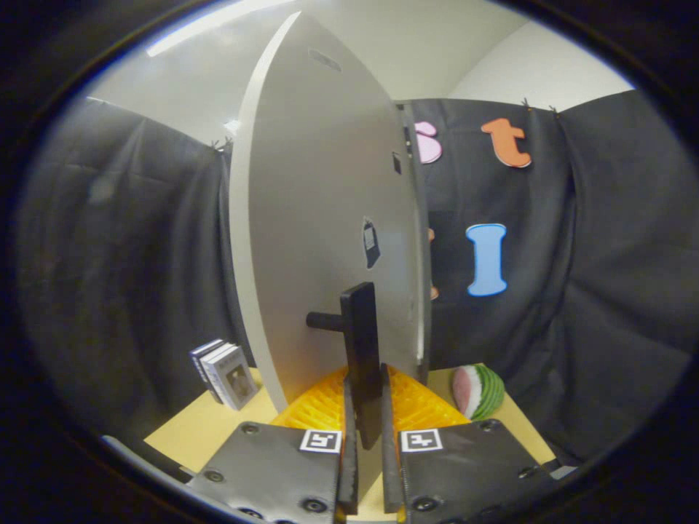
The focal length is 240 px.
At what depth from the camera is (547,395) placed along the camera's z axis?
69.6cm

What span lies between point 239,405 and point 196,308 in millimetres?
524

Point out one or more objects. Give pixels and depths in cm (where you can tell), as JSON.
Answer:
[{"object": "yellowish wooden tabletop", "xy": [191, 437]}, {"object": "rounded watermelon-slice toy", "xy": [478, 392], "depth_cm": 55.7}, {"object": "small dark tag", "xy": [370, 242]}, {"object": "shoe cabinet door", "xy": [323, 241]}]

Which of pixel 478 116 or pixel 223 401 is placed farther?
pixel 478 116

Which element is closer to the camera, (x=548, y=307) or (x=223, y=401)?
(x=223, y=401)

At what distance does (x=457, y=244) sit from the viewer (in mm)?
863

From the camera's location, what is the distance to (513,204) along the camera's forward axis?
0.78m

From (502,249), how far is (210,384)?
124.1 cm

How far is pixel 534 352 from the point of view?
82.2 centimetres

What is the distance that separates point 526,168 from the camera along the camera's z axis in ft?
2.38

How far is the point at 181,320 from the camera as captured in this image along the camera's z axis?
2.674 feet

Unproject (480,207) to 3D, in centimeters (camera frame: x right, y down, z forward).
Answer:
(51.1, -25.3, 81.7)

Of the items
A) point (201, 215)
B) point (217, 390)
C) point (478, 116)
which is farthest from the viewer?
point (201, 215)

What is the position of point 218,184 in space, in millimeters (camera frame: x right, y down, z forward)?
(-674, -452, 1021)

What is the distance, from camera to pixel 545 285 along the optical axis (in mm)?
772

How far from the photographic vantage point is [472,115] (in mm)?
757

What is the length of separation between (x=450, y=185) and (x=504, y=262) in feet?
1.37

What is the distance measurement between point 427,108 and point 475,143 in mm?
289
